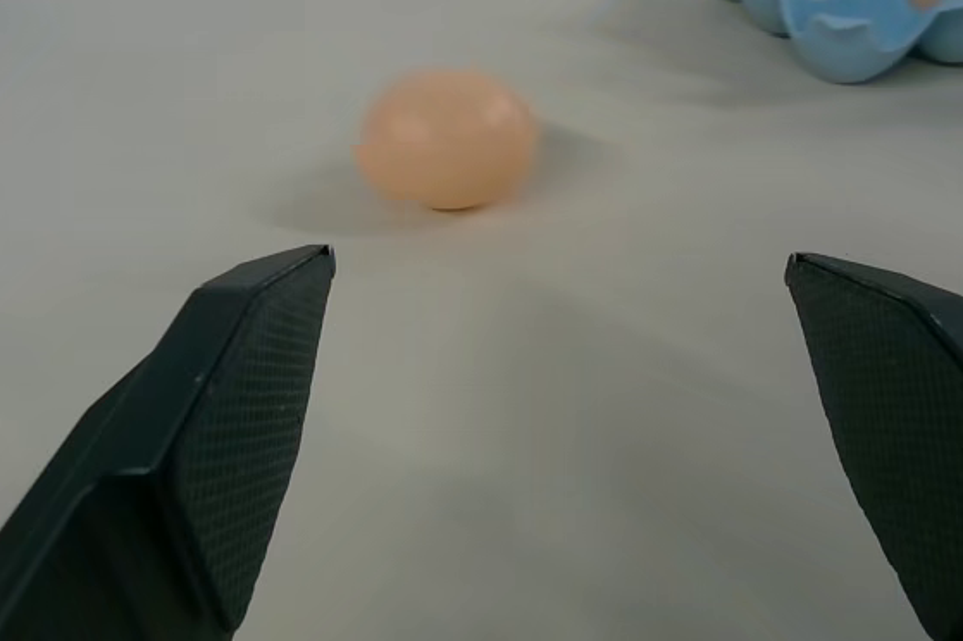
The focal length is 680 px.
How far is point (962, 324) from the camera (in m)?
0.070
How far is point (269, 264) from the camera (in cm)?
8.9
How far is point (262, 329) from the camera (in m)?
0.074
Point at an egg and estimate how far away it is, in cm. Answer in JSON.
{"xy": [448, 140], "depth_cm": 19.1}
